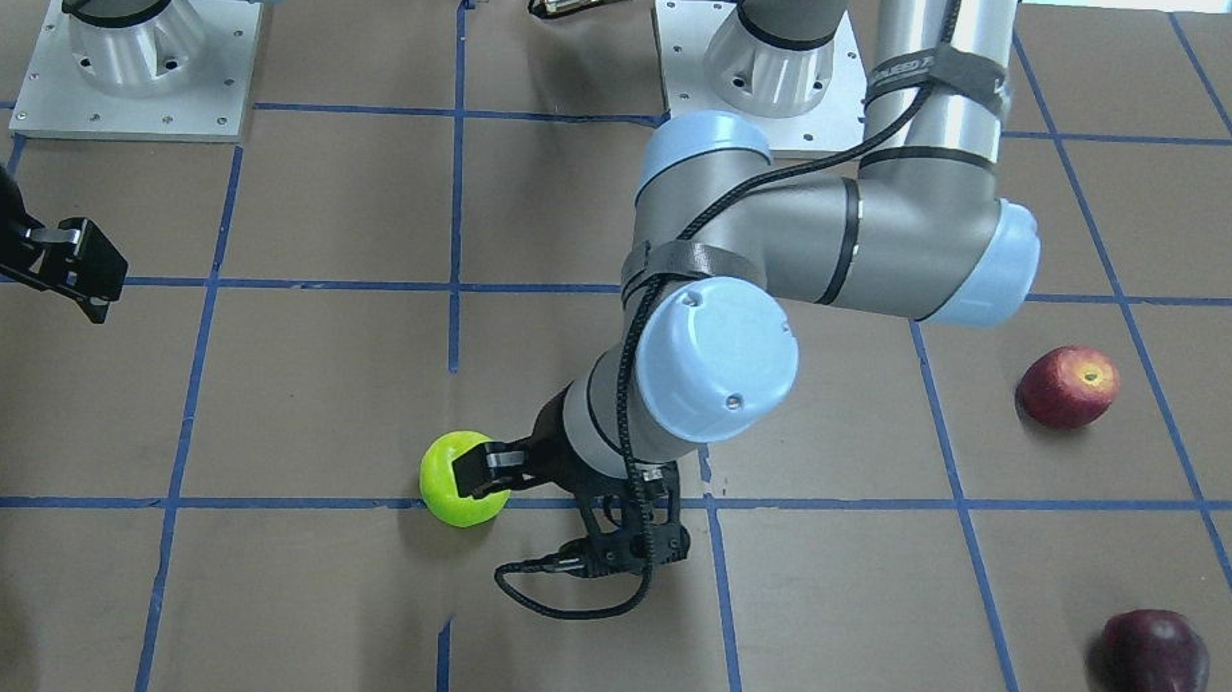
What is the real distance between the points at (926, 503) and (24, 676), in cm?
80.1
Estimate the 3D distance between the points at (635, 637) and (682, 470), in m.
0.164
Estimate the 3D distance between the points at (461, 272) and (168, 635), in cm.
44.6
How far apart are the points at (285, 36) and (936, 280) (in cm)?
89.3
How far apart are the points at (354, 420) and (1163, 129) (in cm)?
103.4
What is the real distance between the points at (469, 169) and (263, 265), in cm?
25.1
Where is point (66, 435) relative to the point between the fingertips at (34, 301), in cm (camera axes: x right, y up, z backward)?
-8.9, -10.9, -22.6
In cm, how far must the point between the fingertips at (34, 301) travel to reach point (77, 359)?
28.5
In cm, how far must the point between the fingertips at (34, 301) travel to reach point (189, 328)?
29.3
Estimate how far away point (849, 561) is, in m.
0.842
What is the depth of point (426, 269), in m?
0.983
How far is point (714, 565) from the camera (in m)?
0.833
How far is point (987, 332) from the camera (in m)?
0.979
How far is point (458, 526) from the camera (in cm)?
83.3
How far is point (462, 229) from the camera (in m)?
1.006
